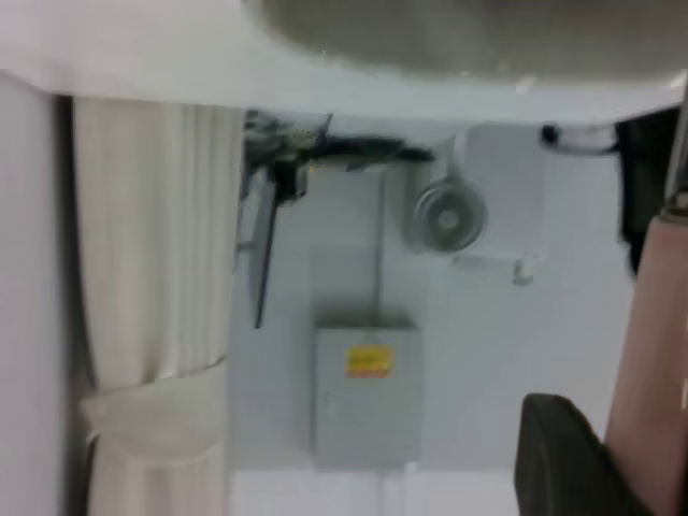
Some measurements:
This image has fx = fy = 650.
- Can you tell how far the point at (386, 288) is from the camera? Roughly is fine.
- 150 cm
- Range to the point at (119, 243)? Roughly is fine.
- 68 cm
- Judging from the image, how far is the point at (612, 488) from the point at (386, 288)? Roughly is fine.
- 141 cm
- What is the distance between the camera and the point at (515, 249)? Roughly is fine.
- 139 cm
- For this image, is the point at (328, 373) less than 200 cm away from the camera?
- Yes
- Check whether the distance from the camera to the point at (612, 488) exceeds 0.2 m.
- No
